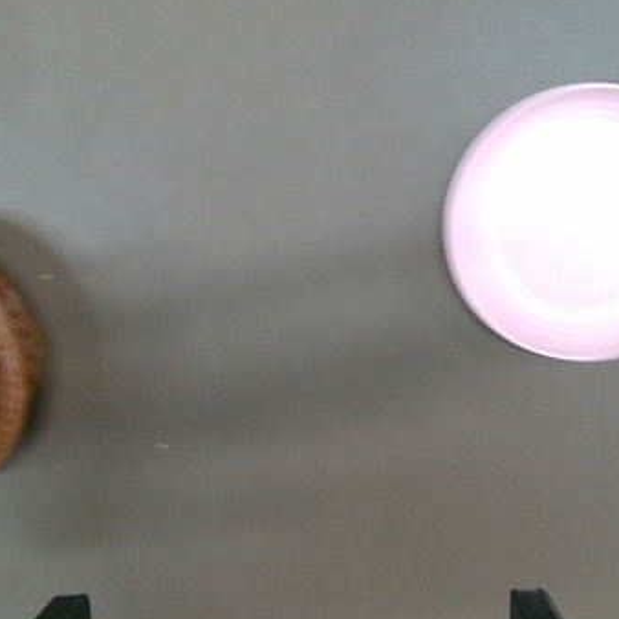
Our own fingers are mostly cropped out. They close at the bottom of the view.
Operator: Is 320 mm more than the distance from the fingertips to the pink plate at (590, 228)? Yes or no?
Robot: no
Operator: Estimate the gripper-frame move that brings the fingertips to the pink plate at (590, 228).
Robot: right: 191 mm, up: 104 mm, forward: 367 mm
